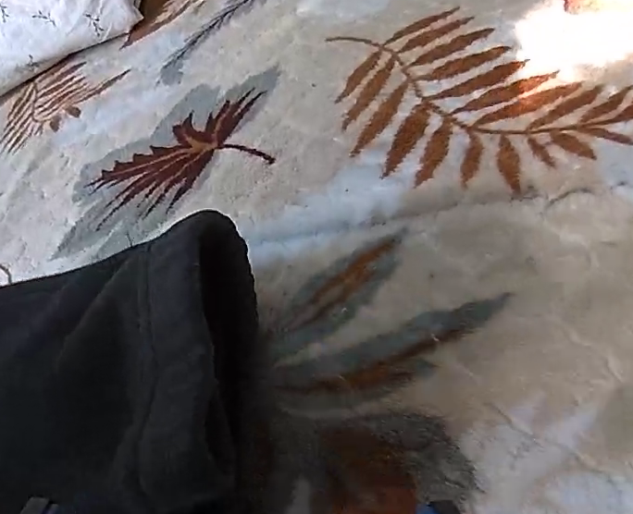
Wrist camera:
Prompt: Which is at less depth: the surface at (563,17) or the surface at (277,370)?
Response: The surface at (277,370)

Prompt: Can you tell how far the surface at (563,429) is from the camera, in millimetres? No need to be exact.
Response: 150 mm

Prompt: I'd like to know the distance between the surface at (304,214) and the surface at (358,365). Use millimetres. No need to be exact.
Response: 82 mm

